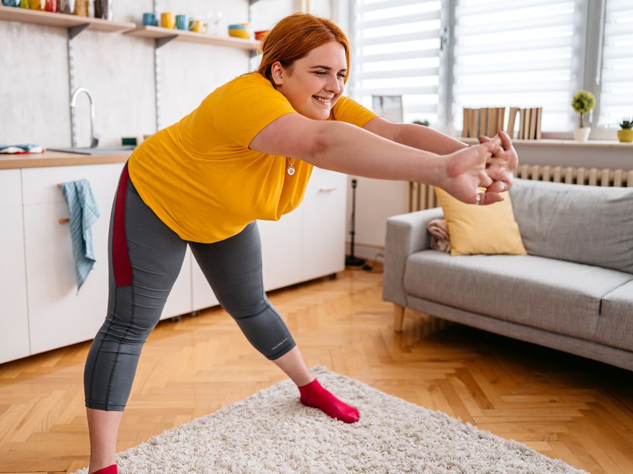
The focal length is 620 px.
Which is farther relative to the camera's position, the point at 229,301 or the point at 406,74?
the point at 406,74

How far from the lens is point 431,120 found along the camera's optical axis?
4.26 meters

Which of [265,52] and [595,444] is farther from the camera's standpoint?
[595,444]

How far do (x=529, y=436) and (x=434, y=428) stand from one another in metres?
0.30

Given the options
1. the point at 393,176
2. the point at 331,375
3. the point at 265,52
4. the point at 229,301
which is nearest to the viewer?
the point at 393,176

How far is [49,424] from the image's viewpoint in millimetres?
2001

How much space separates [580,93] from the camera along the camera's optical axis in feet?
10.9

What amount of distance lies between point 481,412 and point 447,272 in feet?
2.23

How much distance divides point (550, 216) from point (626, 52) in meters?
1.15

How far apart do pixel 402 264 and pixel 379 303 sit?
650 millimetres

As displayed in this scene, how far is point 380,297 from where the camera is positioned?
355 cm

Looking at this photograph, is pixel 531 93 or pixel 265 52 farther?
pixel 531 93

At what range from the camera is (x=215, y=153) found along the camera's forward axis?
1.36 metres

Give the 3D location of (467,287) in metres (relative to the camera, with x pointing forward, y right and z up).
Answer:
(2.57, 0.62, -0.21)

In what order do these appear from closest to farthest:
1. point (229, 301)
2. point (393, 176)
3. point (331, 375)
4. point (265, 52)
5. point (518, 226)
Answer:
point (393, 176), point (265, 52), point (229, 301), point (331, 375), point (518, 226)

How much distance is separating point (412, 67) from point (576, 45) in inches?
43.0

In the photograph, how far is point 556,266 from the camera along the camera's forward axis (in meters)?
2.59

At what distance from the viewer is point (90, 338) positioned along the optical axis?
271cm

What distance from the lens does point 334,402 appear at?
6.72 ft

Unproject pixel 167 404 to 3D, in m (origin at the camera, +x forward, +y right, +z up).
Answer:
(2.16, -0.53, -0.59)

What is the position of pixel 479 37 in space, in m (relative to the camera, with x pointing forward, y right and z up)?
(3.90, 1.02, 1.25)

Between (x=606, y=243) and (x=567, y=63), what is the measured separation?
1.36 metres

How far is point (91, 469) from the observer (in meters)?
1.50
